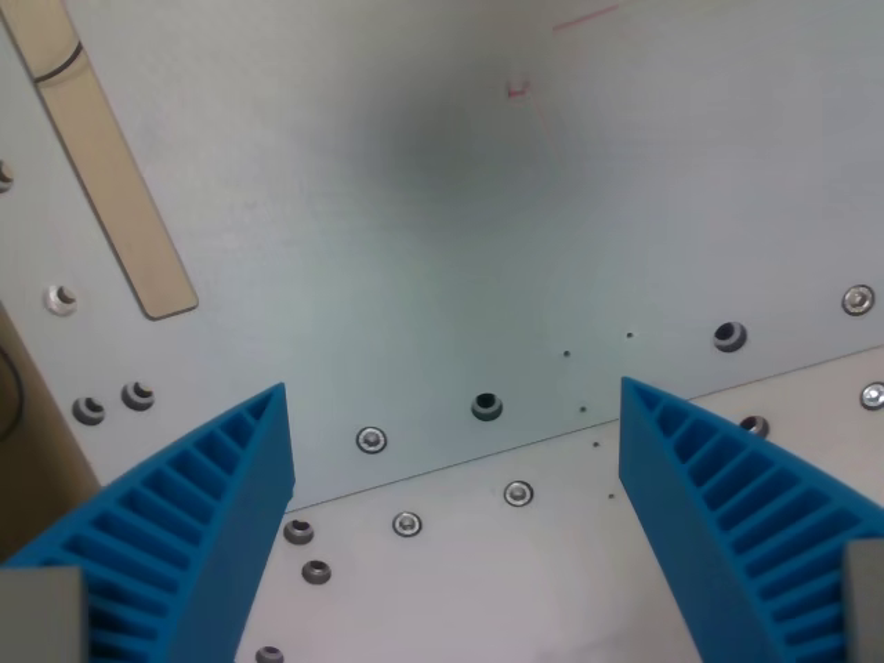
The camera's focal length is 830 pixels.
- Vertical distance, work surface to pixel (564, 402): 0 millimetres
